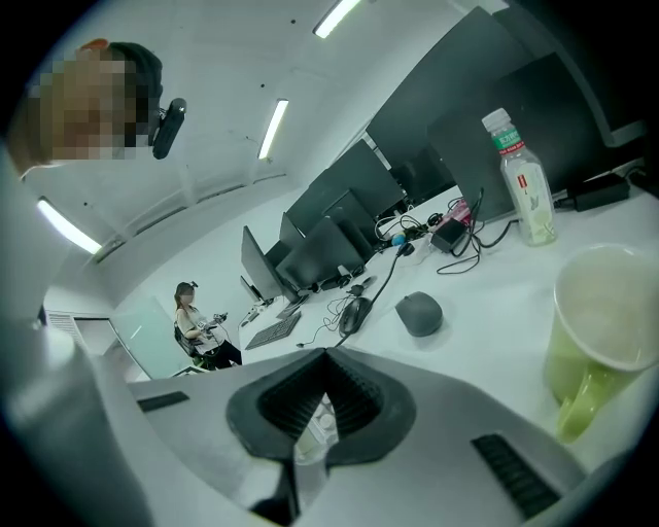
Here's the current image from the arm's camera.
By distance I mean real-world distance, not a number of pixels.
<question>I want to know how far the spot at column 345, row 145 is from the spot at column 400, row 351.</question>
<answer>324 cm</answer>
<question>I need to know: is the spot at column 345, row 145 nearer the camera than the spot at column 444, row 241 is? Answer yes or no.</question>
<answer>no</answer>
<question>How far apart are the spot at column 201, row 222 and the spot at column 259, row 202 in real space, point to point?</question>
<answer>135 cm</answer>
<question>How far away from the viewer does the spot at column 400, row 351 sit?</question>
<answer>20 cm</answer>
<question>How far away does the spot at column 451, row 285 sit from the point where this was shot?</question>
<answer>23 cm</answer>
